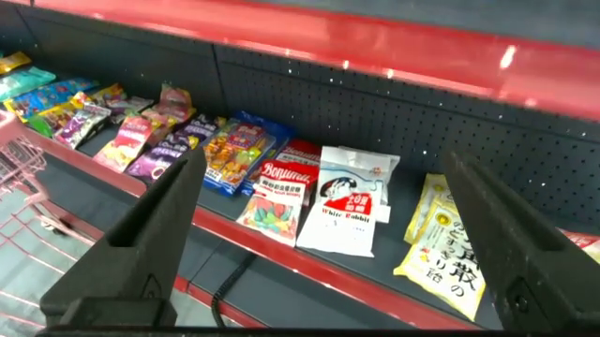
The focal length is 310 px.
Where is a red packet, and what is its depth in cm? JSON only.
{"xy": [279, 191], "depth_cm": 61.2}
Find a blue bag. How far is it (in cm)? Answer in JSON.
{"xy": [238, 153], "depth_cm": 70.1}
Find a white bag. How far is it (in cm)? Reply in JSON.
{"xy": [349, 202], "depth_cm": 58.2}
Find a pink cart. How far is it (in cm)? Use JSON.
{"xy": [22, 168], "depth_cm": 55.0}
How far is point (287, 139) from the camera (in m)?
0.76
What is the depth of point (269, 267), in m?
0.95
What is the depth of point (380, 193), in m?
0.59
